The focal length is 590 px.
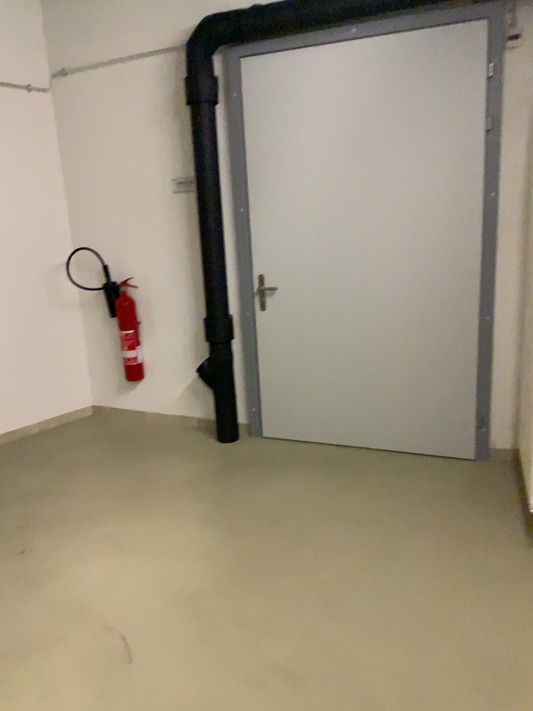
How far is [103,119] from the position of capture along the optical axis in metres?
3.99

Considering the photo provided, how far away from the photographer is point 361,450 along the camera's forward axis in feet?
11.9

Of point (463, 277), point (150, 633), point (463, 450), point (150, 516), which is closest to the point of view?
point (150, 633)

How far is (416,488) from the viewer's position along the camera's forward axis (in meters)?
3.10

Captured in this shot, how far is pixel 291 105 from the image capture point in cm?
334

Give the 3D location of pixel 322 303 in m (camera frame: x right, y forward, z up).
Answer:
(0.34, 3.56, 0.27)

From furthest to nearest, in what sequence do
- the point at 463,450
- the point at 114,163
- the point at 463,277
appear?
1. the point at 114,163
2. the point at 463,450
3. the point at 463,277

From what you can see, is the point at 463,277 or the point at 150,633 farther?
the point at 463,277

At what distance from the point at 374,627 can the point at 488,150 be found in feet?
7.62

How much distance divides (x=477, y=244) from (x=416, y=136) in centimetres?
66

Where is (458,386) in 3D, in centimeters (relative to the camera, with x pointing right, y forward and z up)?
(109, 335, -22)

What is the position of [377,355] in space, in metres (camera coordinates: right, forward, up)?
(0.66, 3.49, -0.05)

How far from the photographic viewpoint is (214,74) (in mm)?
3361

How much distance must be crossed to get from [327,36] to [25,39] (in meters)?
2.10

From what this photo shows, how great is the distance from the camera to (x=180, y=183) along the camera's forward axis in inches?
152

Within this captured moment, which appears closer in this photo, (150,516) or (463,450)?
(150,516)

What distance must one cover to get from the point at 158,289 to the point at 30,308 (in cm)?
90

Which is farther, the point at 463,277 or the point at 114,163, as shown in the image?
the point at 114,163

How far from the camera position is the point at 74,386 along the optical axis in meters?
4.48

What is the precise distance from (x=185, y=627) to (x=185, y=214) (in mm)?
2591

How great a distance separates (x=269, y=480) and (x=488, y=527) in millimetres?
1177

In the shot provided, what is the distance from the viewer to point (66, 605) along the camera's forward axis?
2.34 m

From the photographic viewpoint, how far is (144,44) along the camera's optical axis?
371 cm
